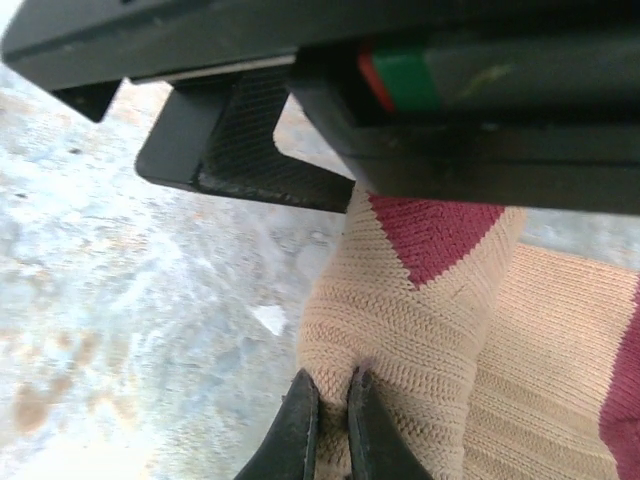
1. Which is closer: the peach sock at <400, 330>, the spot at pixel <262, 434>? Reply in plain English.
Of the peach sock at <400, 330> and the spot at pixel <262, 434>, nearest the camera position is the peach sock at <400, 330>.
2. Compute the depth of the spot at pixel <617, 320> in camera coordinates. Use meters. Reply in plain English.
In this image, the depth of the spot at pixel <617, 320> is roughly 0.128m.
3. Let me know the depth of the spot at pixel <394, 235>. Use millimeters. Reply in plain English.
Measured from the camera, the spot at pixel <394, 235> is 92mm away.
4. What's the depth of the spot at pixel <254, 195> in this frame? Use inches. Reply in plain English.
Relative to the camera, the spot at pixel <254, 195> sits at a depth of 3.2in.
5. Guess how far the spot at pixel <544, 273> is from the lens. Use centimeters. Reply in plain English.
The spot at pixel <544, 273> appears at a camera distance of 13.5cm.
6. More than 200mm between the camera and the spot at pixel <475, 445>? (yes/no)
no
